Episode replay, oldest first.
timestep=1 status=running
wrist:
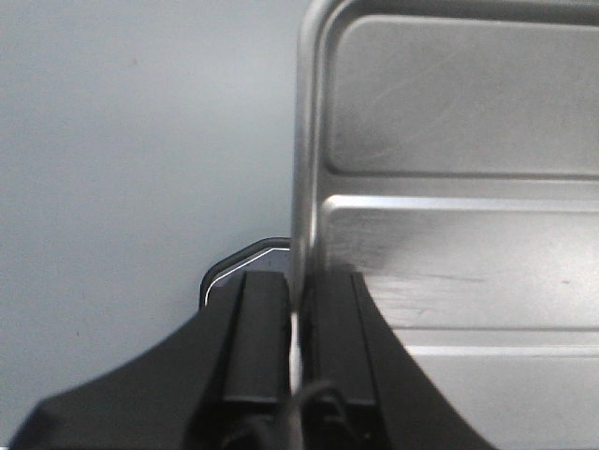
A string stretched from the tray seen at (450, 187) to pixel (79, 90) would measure ninety-seven centimetres.
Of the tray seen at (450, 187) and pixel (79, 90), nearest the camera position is the tray seen at (450, 187).
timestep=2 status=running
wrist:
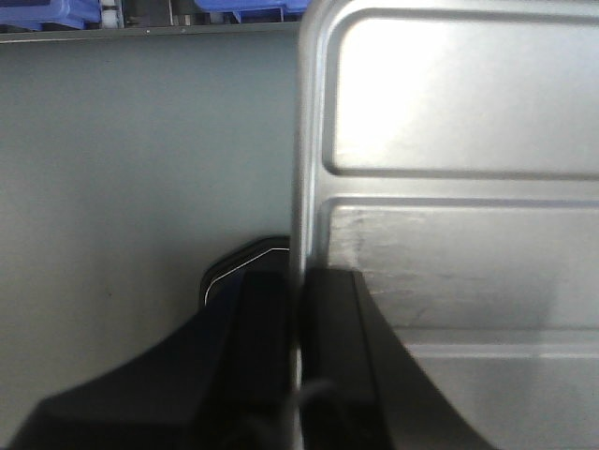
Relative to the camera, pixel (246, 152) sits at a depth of ninety-one centimetres.
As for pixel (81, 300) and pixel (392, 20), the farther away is pixel (81, 300).
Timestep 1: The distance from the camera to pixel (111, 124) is ninety-five centimetres.
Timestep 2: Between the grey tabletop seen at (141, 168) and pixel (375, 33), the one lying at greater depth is the grey tabletop seen at (141, 168).
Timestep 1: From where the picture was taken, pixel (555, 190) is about fourteen centimetres away.
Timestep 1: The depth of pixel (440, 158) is thirteen centimetres.
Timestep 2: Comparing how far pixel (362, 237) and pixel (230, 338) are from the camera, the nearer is pixel (230, 338).
